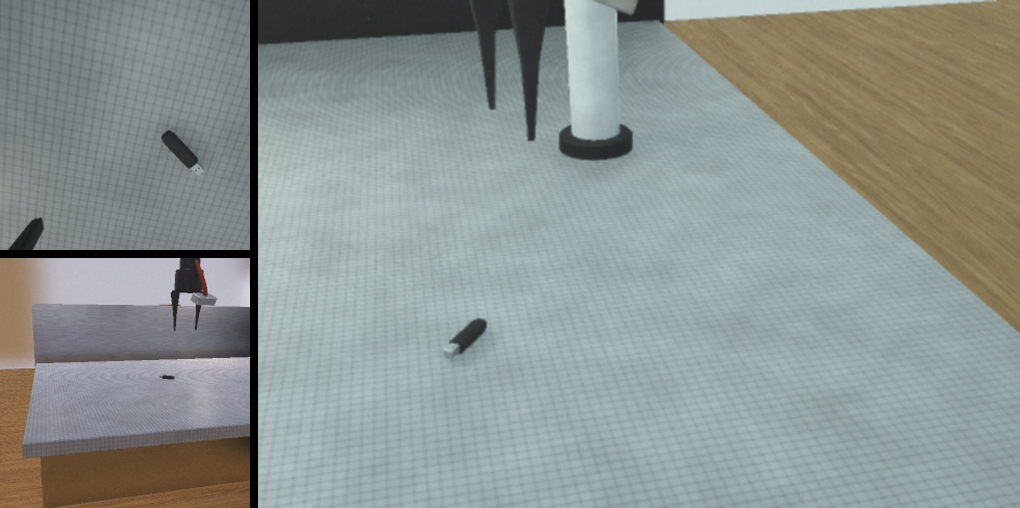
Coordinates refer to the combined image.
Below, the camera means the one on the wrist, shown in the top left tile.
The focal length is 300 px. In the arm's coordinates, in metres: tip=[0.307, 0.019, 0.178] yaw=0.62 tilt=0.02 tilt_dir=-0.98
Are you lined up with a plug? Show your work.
Plug: pixel (181, 151)
Where the gripper would land: (159, 91)
Offset right in the image: about 0.020 m
Offset up in the image: about -0.054 m
Image right, in the arm's axes = (cos(yaw), sin(yaw)) = (cos(0.62), sin(0.62)) = (0.814, 0.581)
Image up, in the arm's axes = (-sin(yaw), cos(yaw)) = (-0.581, 0.814)
Move = offset right * image right + offset up * image up = 0.020 * (0.814, 0.581) + (-0.054) * (-0.581, 0.814) = (0.048, -0.032) m
Target = tip + move = (0.307, 0.019) + (0.048, -0.032) = (0.355, -0.013) m
Length of the move = sqrt(0.048^2 + (-0.032)^2) = 0.058 m
Lined up (within 0.02 m)? 0.058 >= 0.02, so no
